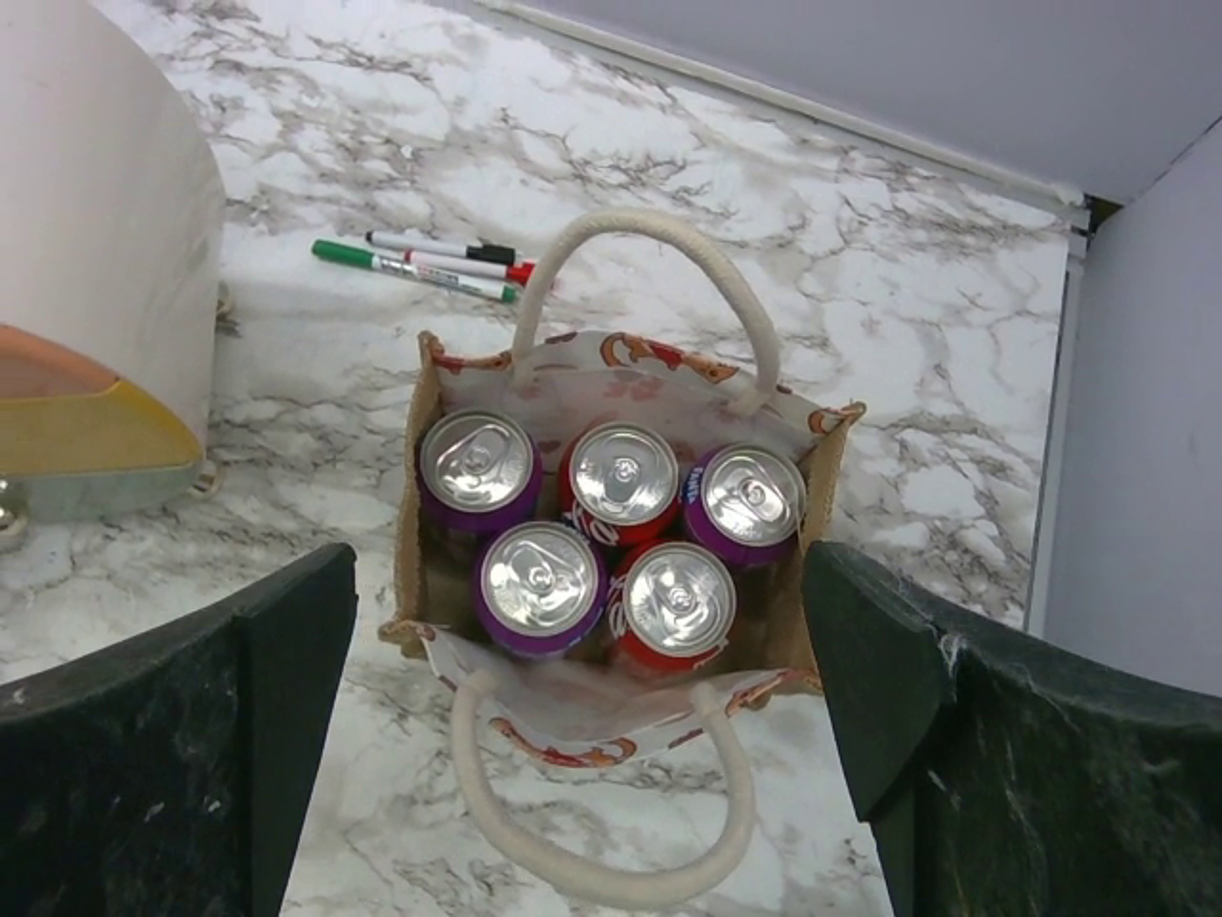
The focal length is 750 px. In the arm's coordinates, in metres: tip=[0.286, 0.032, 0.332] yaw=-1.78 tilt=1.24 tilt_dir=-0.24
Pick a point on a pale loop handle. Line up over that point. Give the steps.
Pale loop handle: pixel (596, 883)
Where the gripper would land: (548, 678)
Gap right in the picture ≈ 0.010 m
Gap up in the picture ≈ -0.072 m
Picture right, in the arm's axes = (cos(yaw), sin(yaw)) = (cos(-1.78), sin(-1.78)) = (-0.208, -0.978)
Picture up, in the arm's axes = (-sin(yaw), cos(yaw)) = (0.978, -0.208)
Move = gap right * picture right + gap up * picture up = 0.010 * (-0.208, -0.978) + (-0.072) * (0.978, -0.208) = (-0.072, 0.005) m
Target = tip + move = (0.286, 0.032) + (-0.072, 0.005) = (0.214, 0.037) m
Distance to move = sqrt((-0.072)^2 + 0.005^2) = 0.072 m
Lined up before the move (within 0.02 m)? 0.072 >= 0.02, so no
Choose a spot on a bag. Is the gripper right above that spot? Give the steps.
Bag: pixel (569, 715)
Where the gripper would land: (548, 678)
Gap right in the picture ≈ 0.010 m
Gap up in the picture ≈ -0.021 m
Picture right, in the arm's axes = (cos(yaw), sin(yaw)) = (cos(-1.78), sin(-1.78)) = (-0.208, -0.978)
Picture up, in the arm's axes = (-sin(yaw), cos(yaw)) = (0.978, -0.208)
Move = gap right * picture right + gap up * picture up = 0.010 * (-0.208, -0.978) + (-0.021) * (0.978, -0.208) = (-0.023, -0.005) m
Target = tip + move = (0.286, 0.032) + (-0.023, -0.005) = (0.263, 0.027) m
Distance to move = sqrt((-0.023)^2 + (-0.005)^2) = 0.024 m
Lined up (within 0.02 m)? 0.024 >= 0.02, so no
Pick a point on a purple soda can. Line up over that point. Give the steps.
Purple soda can: pixel (541, 577)
Where the gripper would land: (548, 678)
Gap right in the picture ≈ -0.006 m
Gap up in the picture ≈ 0.039 m
Picture right, in the arm's axes = (cos(yaw), sin(yaw)) = (cos(-1.78), sin(-1.78)) = (-0.208, -0.978)
Picture up, in the arm's axes = (-sin(yaw), cos(yaw)) = (0.978, -0.208)
Move = gap right * picture right + gap up * picture up = -0.006 * (-0.208, -0.978) + 0.039 * (0.978, -0.208) = (0.039, -0.002) m
Target = tip + move = (0.286, 0.032) + (0.039, -0.002) = (0.325, 0.030) m
Distance to move = sqrt(0.039^2 + (-0.002)^2) = 0.039 m
Lined up before the move (within 0.02 m)? 0.039 >= 0.02, so no
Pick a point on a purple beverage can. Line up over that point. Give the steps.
Purple beverage can: pixel (482, 469)
Where the gripper would land: (548, 678)
Gap right in the picture ≈ -0.036 m
Gap up in the picture ≈ 0.091 m
Picture right, in the arm's axes = (cos(yaw), sin(yaw)) = (cos(-1.78), sin(-1.78)) = (-0.208, -0.978)
Picture up, in the arm's axes = (-sin(yaw), cos(yaw)) = (0.978, -0.208)
Move = gap right * picture right + gap up * picture up = -0.036 * (-0.208, -0.978) + 0.091 * (0.978, -0.208) = (0.096, 0.016) m
Target = tip + move = (0.286, 0.032) + (0.096, 0.016) = (0.382, 0.048) m
Distance to move = sqrt(0.096^2 + 0.016^2) = 0.097 m
Lined up before the move (within 0.02 m)? 0.097 >= 0.02, so no
